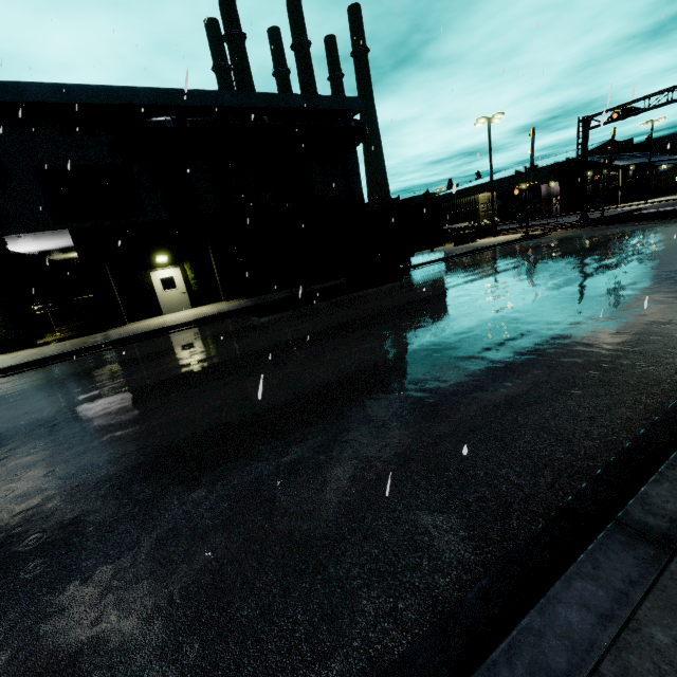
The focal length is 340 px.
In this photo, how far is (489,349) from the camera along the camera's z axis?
21.5 ft

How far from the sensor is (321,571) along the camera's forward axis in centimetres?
273

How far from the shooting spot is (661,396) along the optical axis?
4176 millimetres

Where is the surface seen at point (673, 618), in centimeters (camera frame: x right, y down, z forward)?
(181, 151, 183)

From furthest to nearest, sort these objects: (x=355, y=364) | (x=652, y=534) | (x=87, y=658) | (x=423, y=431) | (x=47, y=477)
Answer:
(x=355, y=364) > (x=47, y=477) > (x=423, y=431) > (x=87, y=658) > (x=652, y=534)

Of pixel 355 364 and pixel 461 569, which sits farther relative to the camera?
pixel 355 364

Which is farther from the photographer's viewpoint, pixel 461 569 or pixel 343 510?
pixel 343 510

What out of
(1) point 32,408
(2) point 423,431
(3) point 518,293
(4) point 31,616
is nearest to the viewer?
(4) point 31,616

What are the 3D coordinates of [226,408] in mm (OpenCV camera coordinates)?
(-2001, 1261, 6070)

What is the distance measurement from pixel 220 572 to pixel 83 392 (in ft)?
25.7

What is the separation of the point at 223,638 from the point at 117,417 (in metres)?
5.49

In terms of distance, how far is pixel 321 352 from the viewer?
8234 millimetres

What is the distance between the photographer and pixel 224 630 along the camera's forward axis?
7.96 ft

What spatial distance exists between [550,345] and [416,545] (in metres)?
5.00

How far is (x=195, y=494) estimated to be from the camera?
394cm

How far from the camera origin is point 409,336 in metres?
8.20

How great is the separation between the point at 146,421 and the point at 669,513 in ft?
22.8

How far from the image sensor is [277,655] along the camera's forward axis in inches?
87.4

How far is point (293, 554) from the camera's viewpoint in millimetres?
2930

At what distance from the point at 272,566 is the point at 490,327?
6.78m

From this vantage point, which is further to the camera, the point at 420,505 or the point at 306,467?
the point at 306,467

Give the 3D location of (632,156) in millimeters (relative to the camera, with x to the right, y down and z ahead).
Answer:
(49132, -30541, 56656)

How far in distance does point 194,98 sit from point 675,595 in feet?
72.7
